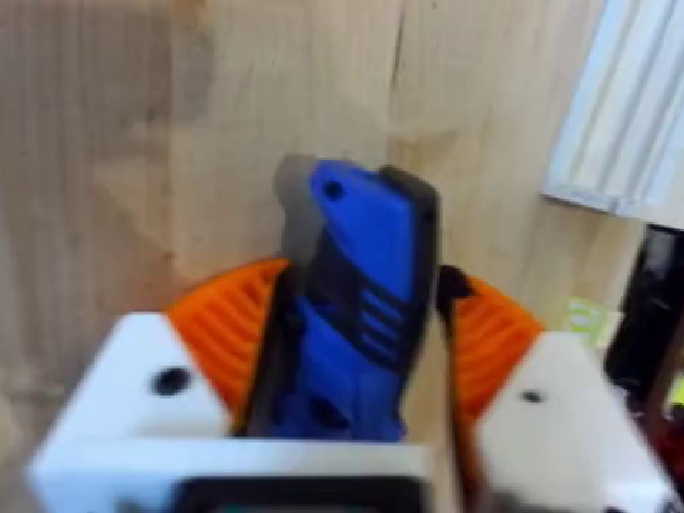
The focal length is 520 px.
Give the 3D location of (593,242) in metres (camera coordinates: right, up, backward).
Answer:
(0.184, 0.010, -0.381)

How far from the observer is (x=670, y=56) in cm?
28.1

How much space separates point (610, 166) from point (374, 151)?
0.16 meters

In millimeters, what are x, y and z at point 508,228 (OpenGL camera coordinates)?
(95, 16, -298)

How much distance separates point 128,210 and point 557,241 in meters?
0.28

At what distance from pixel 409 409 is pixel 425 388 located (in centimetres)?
1.5

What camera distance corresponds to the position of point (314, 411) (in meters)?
0.18

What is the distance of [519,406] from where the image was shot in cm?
12.2

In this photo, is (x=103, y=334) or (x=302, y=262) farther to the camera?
(x=302, y=262)

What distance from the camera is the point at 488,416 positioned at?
12.0 cm

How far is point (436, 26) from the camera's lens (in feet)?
0.69

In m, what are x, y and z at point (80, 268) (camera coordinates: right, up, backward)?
(-0.077, -0.004, -0.154)

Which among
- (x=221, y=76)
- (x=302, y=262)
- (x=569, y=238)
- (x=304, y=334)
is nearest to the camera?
(x=221, y=76)

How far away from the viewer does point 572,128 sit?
29.4cm

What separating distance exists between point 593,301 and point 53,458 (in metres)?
0.41

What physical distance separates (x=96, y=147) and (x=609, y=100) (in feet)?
0.89

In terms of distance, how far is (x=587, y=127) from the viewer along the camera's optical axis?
0.29 m

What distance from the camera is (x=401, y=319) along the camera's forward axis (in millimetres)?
171

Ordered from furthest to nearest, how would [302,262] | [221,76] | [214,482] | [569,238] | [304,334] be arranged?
[569,238]
[302,262]
[304,334]
[221,76]
[214,482]

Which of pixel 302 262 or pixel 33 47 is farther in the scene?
pixel 302 262

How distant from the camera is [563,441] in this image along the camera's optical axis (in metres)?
0.11

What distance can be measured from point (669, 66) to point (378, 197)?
218mm
